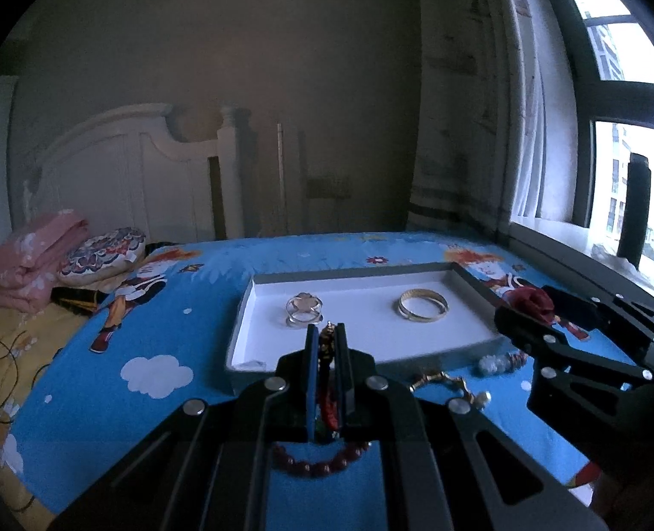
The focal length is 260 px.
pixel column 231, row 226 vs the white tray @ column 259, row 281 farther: pixel column 231, row 226
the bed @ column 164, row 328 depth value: 0.272m
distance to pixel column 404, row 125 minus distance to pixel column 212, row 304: 0.599m
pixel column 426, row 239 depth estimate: 0.569m
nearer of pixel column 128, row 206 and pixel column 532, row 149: pixel column 532, row 149
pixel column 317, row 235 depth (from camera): 0.587m
